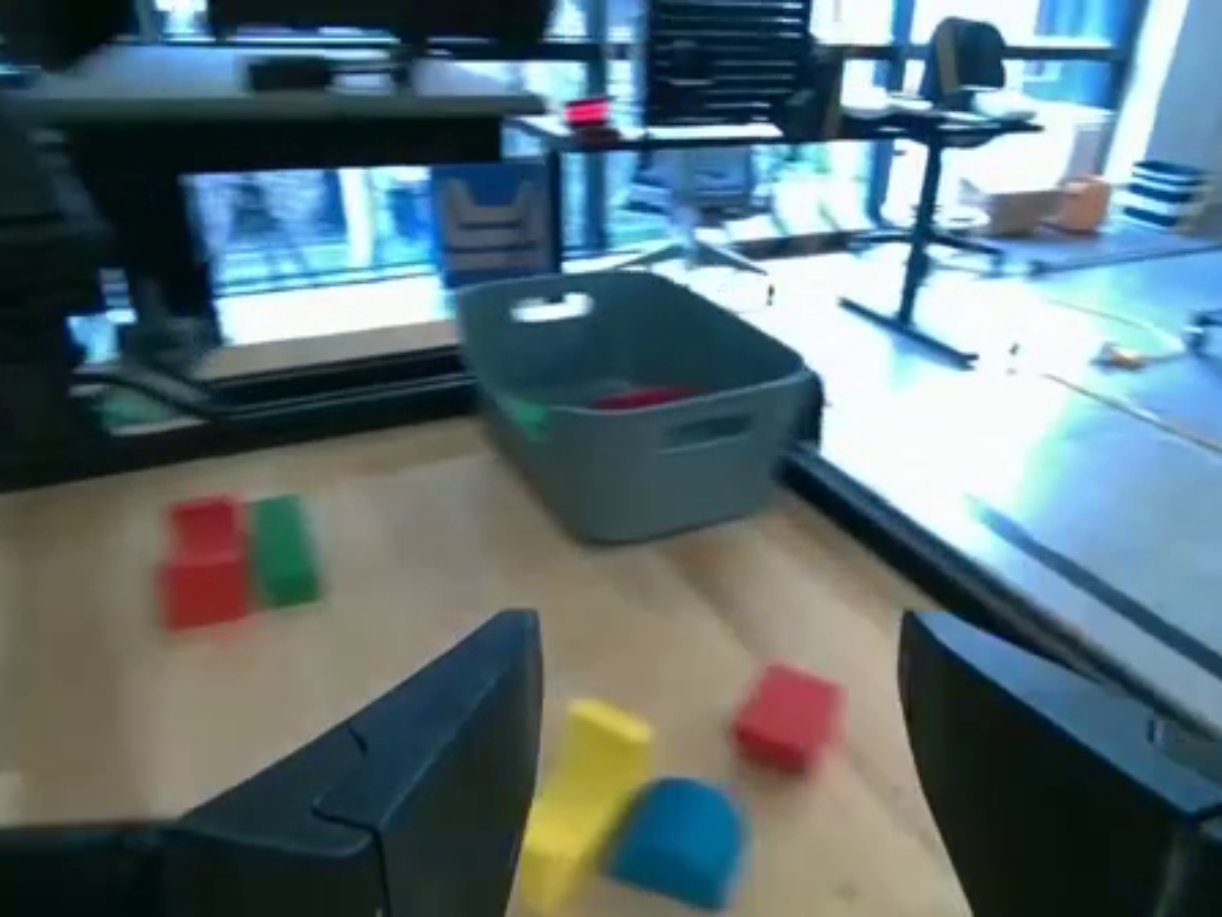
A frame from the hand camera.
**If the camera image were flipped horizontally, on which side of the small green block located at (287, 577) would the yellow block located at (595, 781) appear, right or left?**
left

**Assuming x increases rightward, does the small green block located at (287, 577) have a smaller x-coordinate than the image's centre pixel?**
yes

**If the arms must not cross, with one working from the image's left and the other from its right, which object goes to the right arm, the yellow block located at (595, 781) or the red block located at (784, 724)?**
the red block

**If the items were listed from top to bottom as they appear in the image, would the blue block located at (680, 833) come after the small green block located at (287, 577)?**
yes

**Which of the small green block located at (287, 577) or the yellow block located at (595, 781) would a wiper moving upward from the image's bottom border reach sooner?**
the yellow block

